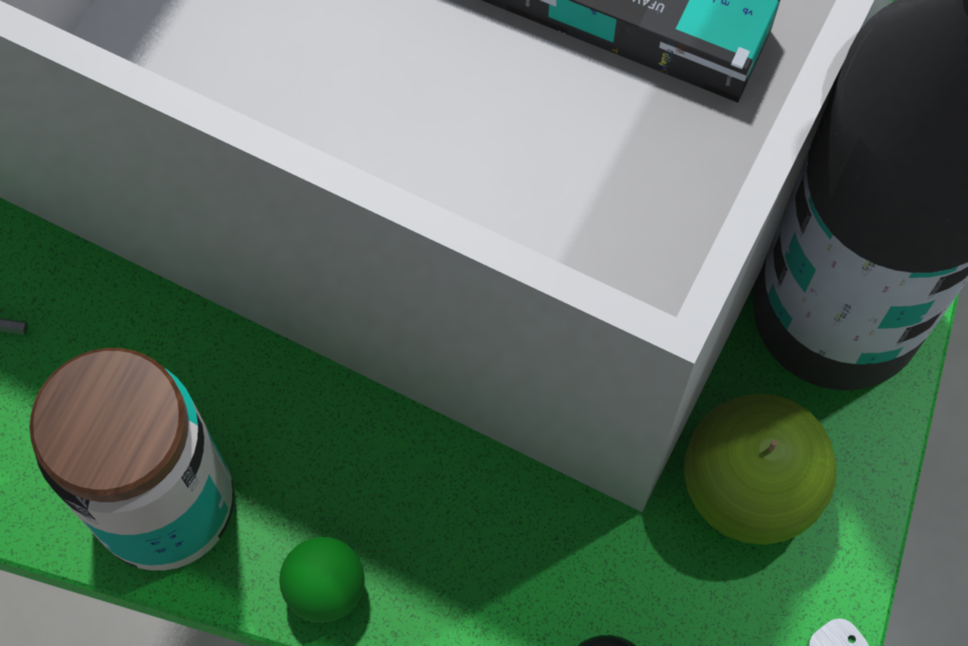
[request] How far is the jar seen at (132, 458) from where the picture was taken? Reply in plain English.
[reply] Maybe 696 mm.
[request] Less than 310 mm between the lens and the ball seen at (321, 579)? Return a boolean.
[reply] False
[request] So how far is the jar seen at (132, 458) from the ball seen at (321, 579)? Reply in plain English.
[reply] It comes to 124 mm.
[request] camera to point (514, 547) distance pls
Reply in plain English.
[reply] Approximately 822 mm.
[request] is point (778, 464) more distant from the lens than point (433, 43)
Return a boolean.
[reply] False
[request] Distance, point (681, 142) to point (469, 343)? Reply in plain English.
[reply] approx 226 mm
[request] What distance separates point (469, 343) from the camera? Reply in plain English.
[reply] It's about 728 mm away.
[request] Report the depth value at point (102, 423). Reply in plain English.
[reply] About 701 mm from the camera.
